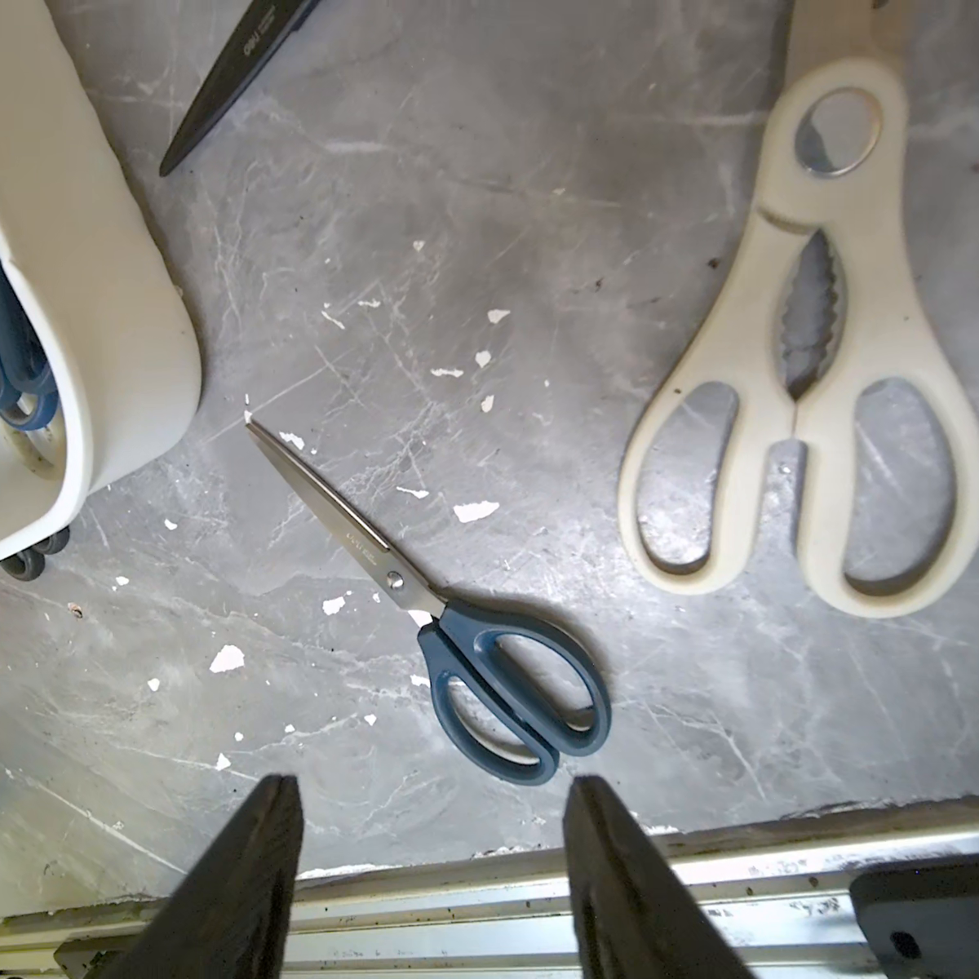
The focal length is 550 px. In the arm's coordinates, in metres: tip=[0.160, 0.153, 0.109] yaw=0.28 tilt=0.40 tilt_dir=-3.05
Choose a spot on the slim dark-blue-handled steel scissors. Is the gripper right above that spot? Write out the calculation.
Slim dark-blue-handled steel scissors: at (457, 640)
Spot straight below the gripper: (540, 535)
Gap right in the image: about -0.026 m
Gap up in the image: about -0.043 m
Image right, in the arm's axes = (cos(yaw), sin(yaw)) = (cos(0.28), sin(0.28)) = (0.961, 0.276)
Image up, in the arm's axes = (-sin(yaw), cos(yaw)) = (-0.276, 0.961)
Move = gap right * image right + gap up * image up = -0.026 * (0.961, 0.276) + (-0.043) * (-0.276, 0.961) = (-0.013, -0.048) m
Goal = tip + move = (0.160, 0.153) + (-0.013, -0.048) = (0.147, 0.105) m
Distance to move = sqrt((-0.013)^2 + (-0.048)^2) = 0.050 m
Lined up (within 0.02 m)? 0.050 >= 0.02, so no
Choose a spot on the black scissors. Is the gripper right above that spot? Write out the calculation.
Black scissors: at (272, 32)
Spot straight below the gripper: (540, 535)
Gap right in the image: about -0.088 m
Gap up in the image: about 0.137 m
Image right, in the arm's axes = (cos(yaw), sin(yaw)) = (cos(0.28), sin(0.28)) = (0.961, 0.276)
Image up, in the arm's axes = (-sin(yaw), cos(yaw)) = (-0.276, 0.961)
Move = gap right * image right + gap up * image up = -0.088 * (0.961, 0.276) + 0.137 * (-0.276, 0.961) = (-0.122, 0.107) m
Goal = tip + move = (0.160, 0.153) + (-0.122, 0.107) = (0.038, 0.260) m
Distance to move = sqrt((-0.122)^2 + 0.107^2) = 0.162 m
Lined up (within 0.02 m)? 0.162 >= 0.02, so no
